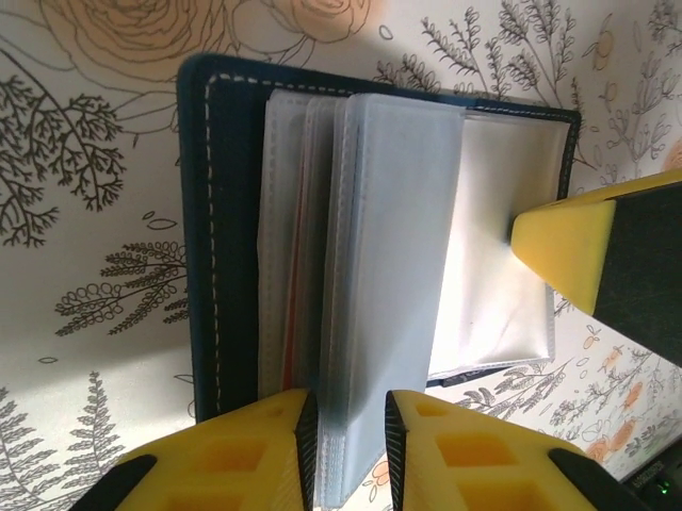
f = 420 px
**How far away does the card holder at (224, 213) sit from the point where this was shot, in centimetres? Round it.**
The camera is 9 cm from the card holder at (224, 213).

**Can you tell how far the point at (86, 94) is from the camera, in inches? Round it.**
Roughly 3 in.

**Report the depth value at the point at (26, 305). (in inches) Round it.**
I'd estimate 3 in.

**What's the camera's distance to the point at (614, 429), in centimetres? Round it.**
I'd say 29 cm.

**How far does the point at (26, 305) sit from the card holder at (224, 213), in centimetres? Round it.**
Around 5 cm, point to point.

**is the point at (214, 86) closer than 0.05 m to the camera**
no

